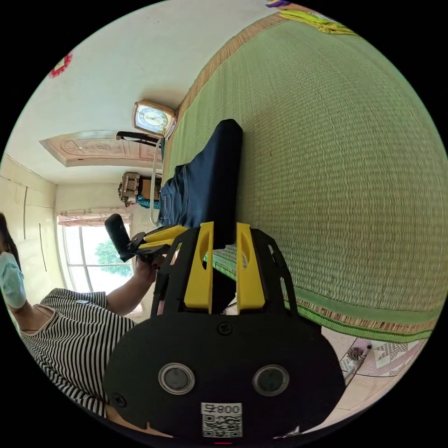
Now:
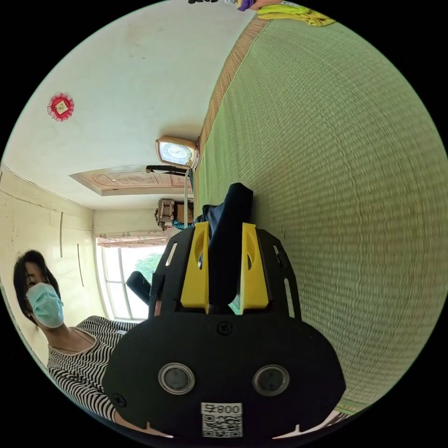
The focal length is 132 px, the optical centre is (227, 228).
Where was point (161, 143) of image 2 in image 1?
[139, 106]
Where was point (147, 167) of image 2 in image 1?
[118, 134]
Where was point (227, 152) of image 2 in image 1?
[214, 109]
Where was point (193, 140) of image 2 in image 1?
[173, 107]
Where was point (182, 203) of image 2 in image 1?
[148, 178]
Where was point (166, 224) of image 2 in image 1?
[129, 199]
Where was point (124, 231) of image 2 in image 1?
[86, 207]
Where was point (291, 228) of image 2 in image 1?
[279, 145]
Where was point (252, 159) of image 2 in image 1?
[242, 108]
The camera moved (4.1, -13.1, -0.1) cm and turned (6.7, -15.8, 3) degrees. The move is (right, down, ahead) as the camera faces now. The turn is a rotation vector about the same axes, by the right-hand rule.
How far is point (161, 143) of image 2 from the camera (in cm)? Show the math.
In image 1: (139, 106)
Lens distortion: too large to triangulate
Depth ≈ 101.1 cm
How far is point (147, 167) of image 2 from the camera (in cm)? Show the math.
In image 1: (118, 134)
Lens distortion: too large to triangulate
Depth ≈ 152.0 cm
